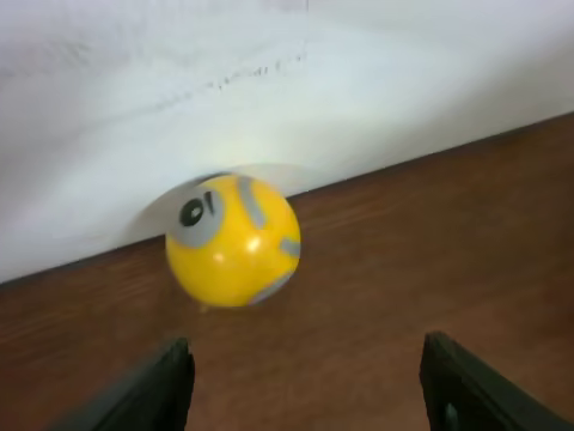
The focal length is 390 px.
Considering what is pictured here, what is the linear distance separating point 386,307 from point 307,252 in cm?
5.0

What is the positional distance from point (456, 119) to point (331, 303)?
0.400ft

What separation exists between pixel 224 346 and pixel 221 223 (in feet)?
0.231

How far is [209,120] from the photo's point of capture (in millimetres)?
157

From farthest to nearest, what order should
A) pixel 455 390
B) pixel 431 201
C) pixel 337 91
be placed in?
pixel 431 201
pixel 337 91
pixel 455 390

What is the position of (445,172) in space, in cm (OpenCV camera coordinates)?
(9.4, -2.5, 22.6)

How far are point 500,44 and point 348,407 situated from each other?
0.179 meters

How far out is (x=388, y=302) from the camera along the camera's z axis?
0.194 meters

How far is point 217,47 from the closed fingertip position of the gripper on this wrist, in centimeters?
10.0

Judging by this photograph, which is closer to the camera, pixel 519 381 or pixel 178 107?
pixel 178 107

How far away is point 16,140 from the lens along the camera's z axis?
138mm

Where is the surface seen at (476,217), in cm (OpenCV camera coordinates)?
(10.6, 0.1, 21.1)

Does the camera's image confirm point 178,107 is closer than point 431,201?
Yes

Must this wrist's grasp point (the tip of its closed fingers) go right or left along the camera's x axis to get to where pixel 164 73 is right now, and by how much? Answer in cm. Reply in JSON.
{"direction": "left", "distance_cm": 4.6}

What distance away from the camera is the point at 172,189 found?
18.9 centimetres

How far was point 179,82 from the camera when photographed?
13.7 cm

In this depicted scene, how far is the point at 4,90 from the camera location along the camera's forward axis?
0.398 feet

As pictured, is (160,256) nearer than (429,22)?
No

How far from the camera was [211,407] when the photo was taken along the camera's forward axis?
0.584 ft

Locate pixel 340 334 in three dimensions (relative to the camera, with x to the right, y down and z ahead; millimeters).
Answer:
(26, 58, 189)

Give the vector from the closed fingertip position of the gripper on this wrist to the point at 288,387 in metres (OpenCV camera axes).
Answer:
(-0.004, 0.046, 0.085)

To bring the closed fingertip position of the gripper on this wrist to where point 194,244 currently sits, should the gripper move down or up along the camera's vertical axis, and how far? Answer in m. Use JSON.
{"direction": "up", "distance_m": 0.022}

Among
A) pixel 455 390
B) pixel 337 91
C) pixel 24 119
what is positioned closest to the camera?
pixel 455 390

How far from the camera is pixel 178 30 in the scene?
0.396ft

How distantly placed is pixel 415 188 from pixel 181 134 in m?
0.134

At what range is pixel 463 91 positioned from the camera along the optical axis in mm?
190

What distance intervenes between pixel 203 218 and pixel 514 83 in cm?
17.4
